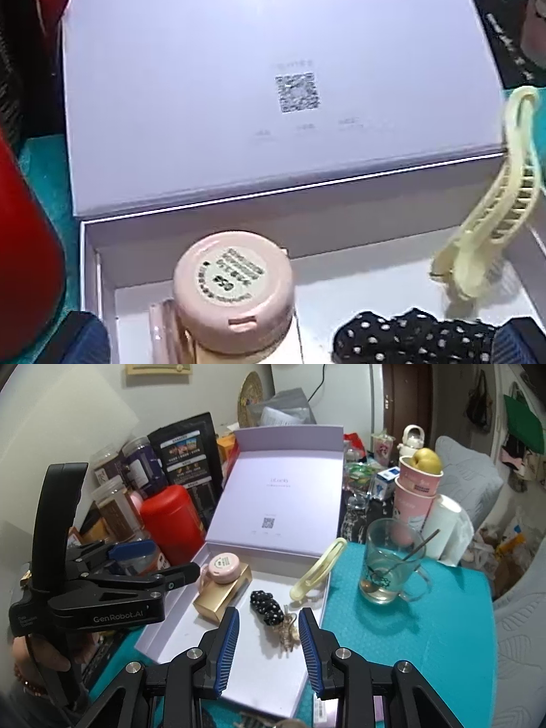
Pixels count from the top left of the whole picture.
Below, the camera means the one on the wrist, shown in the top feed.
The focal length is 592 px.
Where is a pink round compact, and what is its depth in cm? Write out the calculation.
Location: (233, 289)
Opposite edges: (233, 230), (233, 355)
Span in pixels = 355 - 230 = 125 px
Actual span ≈ 5.2 cm
Distance from the camera = focal length * actual span / span in pixels = 592 * 5.2 / 125 = 24.6 cm
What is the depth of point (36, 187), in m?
0.335
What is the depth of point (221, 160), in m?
0.268
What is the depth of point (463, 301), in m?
0.291
